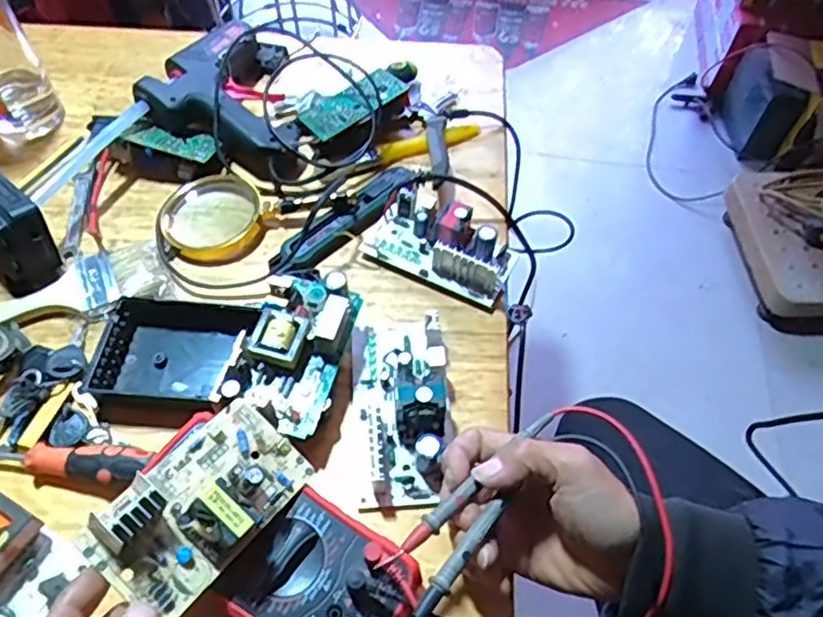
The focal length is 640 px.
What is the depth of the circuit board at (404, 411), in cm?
46.8
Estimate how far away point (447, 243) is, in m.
0.531
